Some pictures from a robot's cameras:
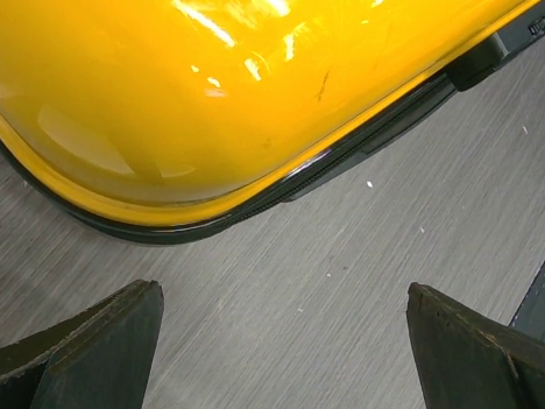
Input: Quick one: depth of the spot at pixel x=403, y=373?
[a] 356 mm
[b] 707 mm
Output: a
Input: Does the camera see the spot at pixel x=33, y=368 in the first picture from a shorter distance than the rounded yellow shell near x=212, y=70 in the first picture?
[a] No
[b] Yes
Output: b
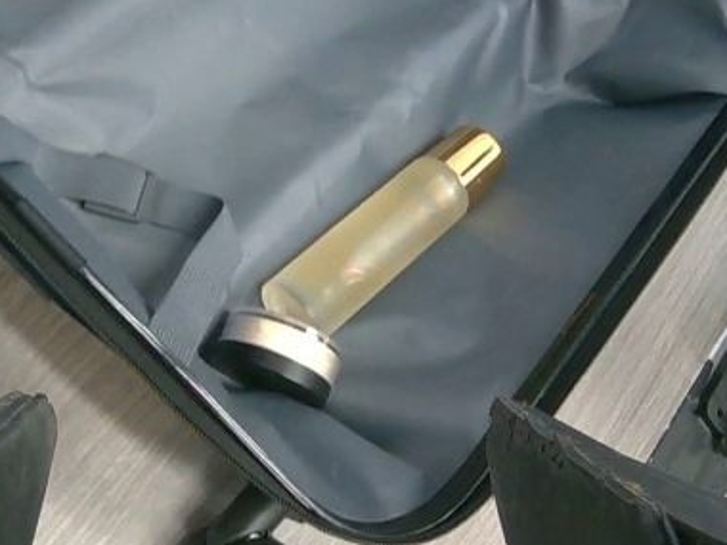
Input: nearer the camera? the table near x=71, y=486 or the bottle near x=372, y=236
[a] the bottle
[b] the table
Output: b
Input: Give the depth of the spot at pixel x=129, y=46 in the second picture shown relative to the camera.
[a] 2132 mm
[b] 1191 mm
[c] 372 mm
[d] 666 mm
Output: c
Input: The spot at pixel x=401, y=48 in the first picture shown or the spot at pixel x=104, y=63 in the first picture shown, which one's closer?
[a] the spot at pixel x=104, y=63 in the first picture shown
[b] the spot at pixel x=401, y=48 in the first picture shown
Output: a
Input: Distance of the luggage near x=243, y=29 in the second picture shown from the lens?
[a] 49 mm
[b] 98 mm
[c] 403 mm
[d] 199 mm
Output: c
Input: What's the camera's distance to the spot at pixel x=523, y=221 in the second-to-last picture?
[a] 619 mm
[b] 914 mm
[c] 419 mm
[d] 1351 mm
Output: c
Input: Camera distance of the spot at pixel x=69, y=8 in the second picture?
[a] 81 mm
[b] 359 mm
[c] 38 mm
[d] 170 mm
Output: b
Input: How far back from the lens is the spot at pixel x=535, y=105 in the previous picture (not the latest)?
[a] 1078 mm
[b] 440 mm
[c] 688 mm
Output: b
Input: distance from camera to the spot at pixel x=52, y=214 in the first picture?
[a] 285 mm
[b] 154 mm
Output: a
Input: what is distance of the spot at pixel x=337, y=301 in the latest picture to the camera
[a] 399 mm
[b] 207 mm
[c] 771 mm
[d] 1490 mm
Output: a
